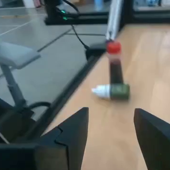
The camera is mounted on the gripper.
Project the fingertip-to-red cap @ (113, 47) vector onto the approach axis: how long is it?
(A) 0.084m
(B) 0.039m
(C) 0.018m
(A) 0.084m
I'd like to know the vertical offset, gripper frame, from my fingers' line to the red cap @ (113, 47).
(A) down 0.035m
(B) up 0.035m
(B) up 0.035m
